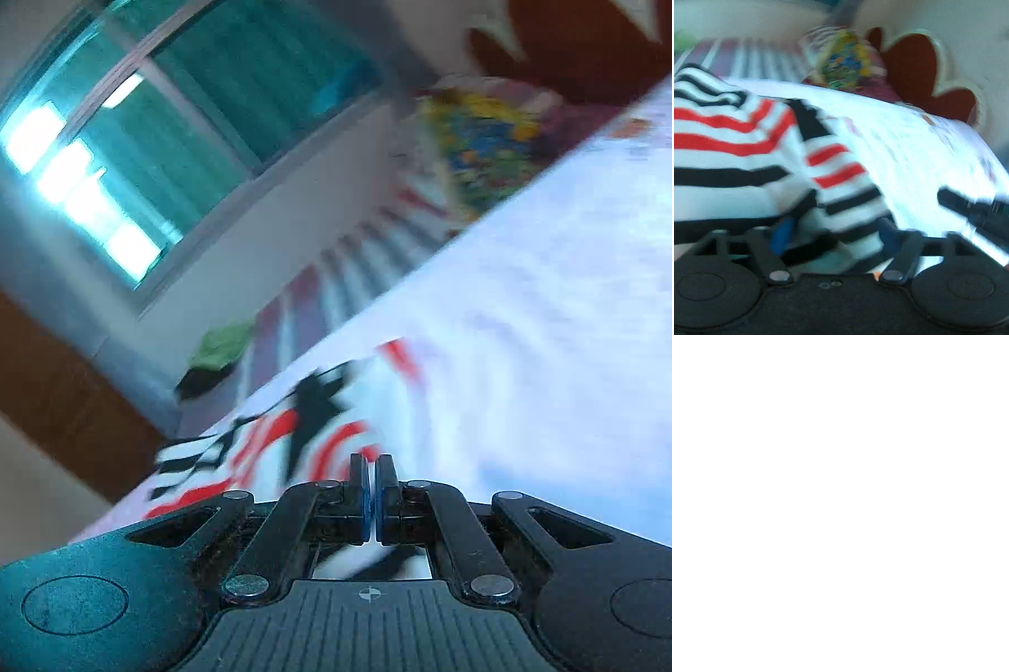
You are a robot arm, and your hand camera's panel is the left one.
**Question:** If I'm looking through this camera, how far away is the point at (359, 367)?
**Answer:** About 14 inches.

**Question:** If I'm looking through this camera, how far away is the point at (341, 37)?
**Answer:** About 56 inches.

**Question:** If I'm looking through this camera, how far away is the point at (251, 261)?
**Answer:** About 72 inches.

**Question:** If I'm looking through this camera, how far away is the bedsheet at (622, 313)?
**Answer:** About 8 inches.

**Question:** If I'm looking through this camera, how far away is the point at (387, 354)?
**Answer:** About 14 inches.

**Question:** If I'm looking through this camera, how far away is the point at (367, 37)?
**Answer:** About 55 inches.

